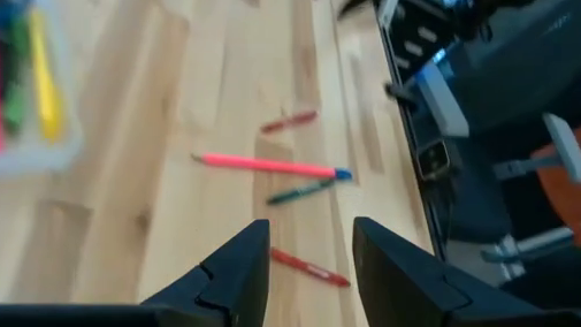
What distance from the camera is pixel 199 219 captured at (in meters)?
0.321

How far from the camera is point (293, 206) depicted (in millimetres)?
378

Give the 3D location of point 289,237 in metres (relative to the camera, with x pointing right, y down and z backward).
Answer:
(-0.001, 0.071, -0.356)

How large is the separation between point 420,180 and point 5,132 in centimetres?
44.7

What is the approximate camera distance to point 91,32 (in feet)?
1.203

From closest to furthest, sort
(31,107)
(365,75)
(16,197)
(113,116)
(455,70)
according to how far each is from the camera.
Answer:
(16,197)
(31,107)
(113,116)
(365,75)
(455,70)

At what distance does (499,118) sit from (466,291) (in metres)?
1.167

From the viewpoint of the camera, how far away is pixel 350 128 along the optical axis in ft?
1.601

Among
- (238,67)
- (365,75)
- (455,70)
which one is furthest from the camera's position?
(455,70)

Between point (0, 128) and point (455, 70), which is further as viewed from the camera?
point (455, 70)

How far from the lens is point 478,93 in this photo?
1064 millimetres

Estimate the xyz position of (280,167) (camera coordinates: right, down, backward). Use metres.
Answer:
(-0.011, 0.004, -0.390)

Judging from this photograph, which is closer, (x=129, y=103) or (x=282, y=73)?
(x=129, y=103)

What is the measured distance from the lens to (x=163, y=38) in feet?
1.346

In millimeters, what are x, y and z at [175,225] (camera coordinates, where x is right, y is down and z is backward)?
(-96, 52, -308)

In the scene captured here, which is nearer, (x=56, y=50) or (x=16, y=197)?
(x=16, y=197)

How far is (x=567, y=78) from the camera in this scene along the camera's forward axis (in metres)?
1.037

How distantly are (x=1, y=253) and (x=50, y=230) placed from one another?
3.1cm

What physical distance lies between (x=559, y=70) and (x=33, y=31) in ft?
3.973

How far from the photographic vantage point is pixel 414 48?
0.862 m

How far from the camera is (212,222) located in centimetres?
32.5

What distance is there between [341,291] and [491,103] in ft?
3.056

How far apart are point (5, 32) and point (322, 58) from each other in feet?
1.224
